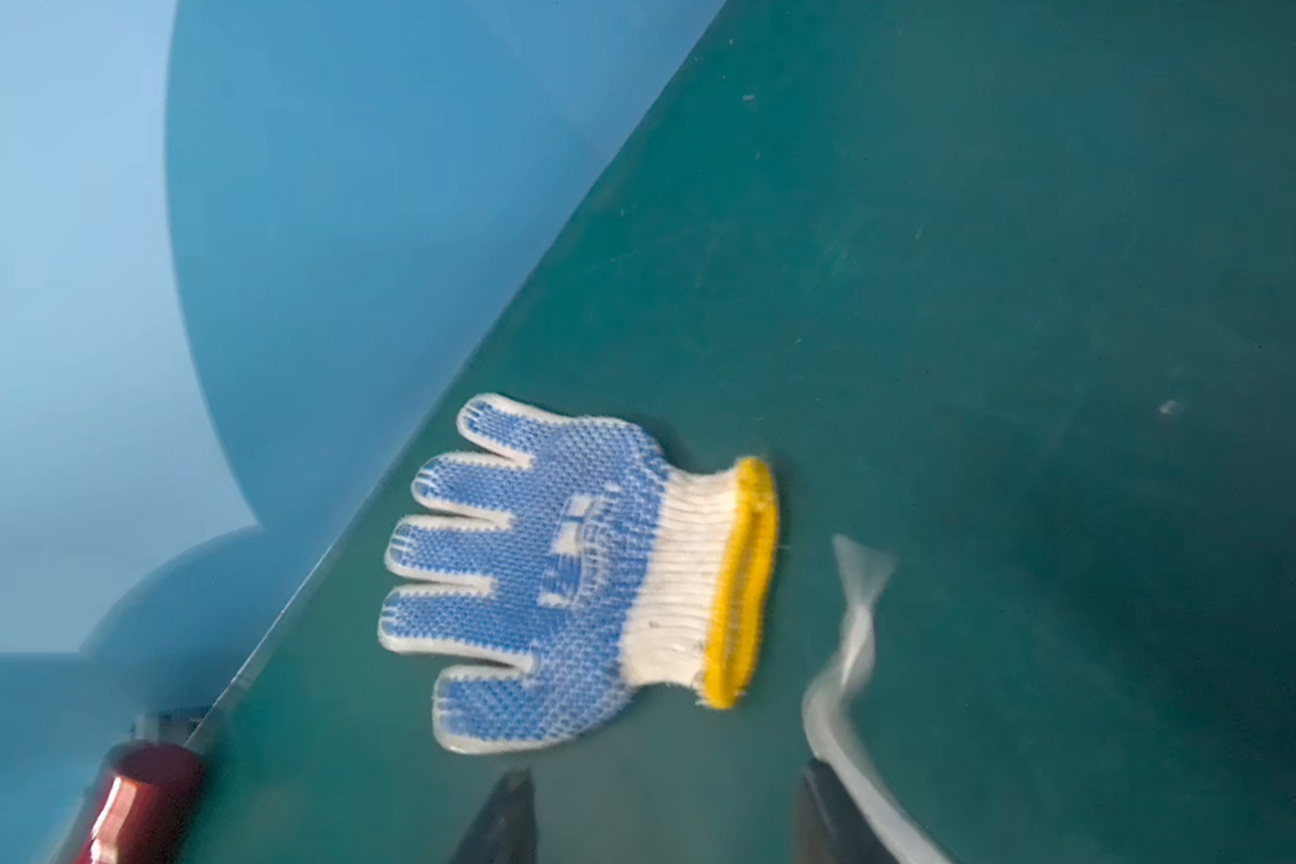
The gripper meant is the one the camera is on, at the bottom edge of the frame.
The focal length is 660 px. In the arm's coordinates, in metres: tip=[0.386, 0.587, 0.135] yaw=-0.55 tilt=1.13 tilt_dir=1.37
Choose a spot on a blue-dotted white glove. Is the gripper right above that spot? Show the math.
Blue-dotted white glove: at (591, 561)
Where the gripper would land: (903, 819)
Offset right in the picture ≈ -0.101 m
Offset up in the picture ≈ 0.085 m
Picture right, in the arm's axes = (cos(yaw), sin(yaw)) = (cos(-0.55), sin(-0.55)) = (0.853, -0.523)
Picture up, in the arm's axes = (-sin(yaw), cos(yaw)) = (0.523, 0.853)
Move = offset right * picture right + offset up * picture up = -0.101 * (0.853, -0.523) + 0.085 * (0.523, 0.853) = (-0.042, 0.125) m
Goal = tip + move = (0.386, 0.587) + (-0.042, 0.125) = (0.344, 0.712) m
Distance to move = sqrt((-0.042)^2 + 0.125^2) = 0.132 m
Lined up (within 0.02 m)? 0.132 >= 0.02, so no
